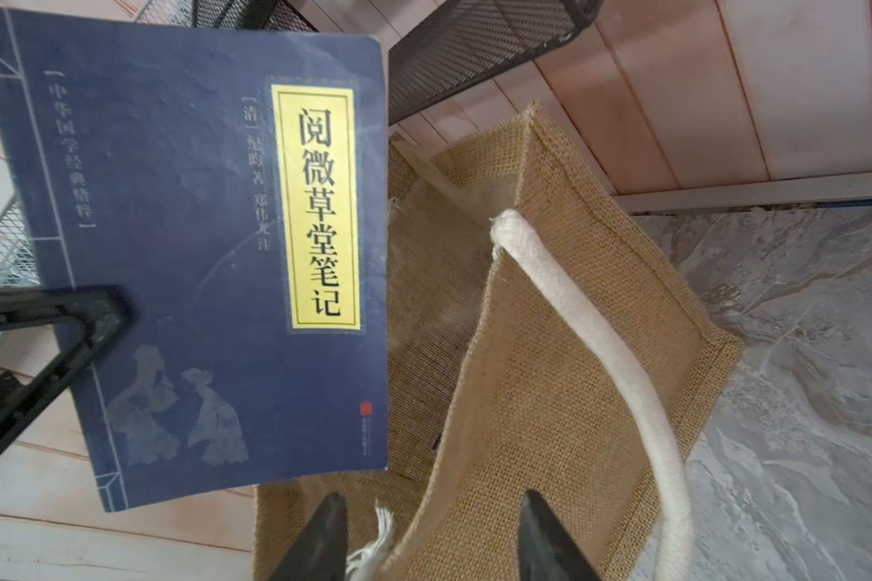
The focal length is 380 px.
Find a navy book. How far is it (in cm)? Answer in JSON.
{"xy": [192, 242], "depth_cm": 13.8}
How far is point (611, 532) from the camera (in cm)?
26.3
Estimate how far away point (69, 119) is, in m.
0.121
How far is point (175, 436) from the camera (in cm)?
15.7
